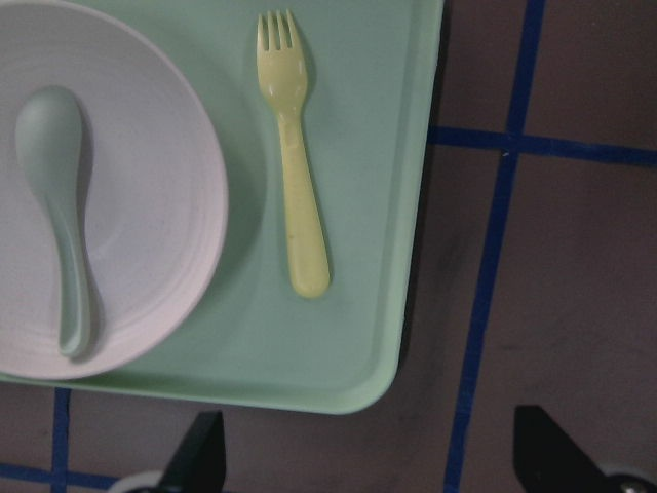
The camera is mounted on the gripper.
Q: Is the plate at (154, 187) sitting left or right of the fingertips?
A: left
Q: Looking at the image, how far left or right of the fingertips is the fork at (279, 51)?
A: 40mm left
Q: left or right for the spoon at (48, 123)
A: left
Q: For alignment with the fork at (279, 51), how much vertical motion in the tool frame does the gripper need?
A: 151mm up
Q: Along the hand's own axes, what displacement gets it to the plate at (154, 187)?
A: 111mm left; 80mm up; 113mm forward
